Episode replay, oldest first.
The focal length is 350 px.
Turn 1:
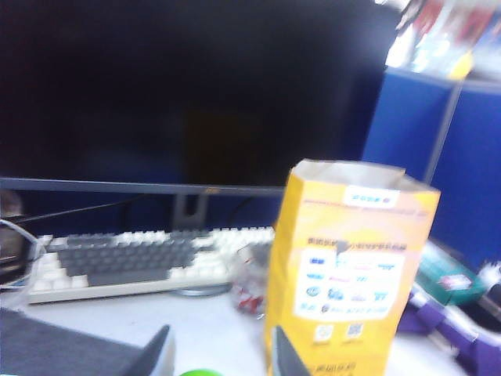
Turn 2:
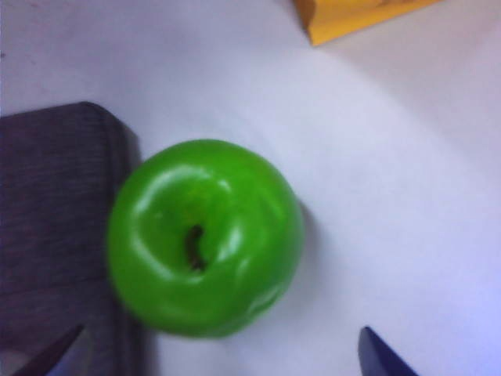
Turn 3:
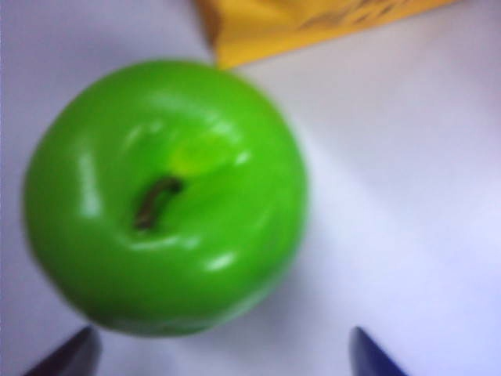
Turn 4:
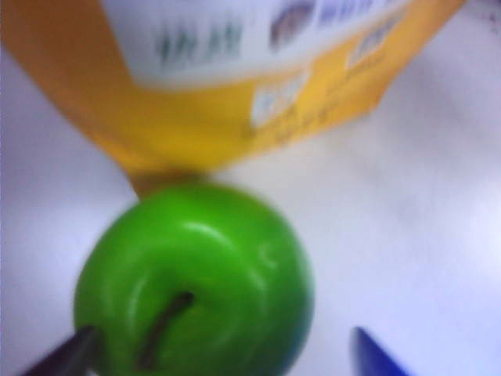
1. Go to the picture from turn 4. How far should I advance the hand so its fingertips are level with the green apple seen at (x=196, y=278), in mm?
Only counting the approach direction, the green apple seen at (x=196, y=278) is forward of the fingertip plane by 6 mm.
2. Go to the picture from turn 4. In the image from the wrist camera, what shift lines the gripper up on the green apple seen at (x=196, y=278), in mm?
To aim the arm at the green apple seen at (x=196, y=278), jog it 7 mm left and 13 mm up.
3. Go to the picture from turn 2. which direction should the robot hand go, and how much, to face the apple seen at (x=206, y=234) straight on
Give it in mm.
Aiming the tool tip at the apple seen at (x=206, y=234) without moving forward requires 9 mm left and 5 mm up.
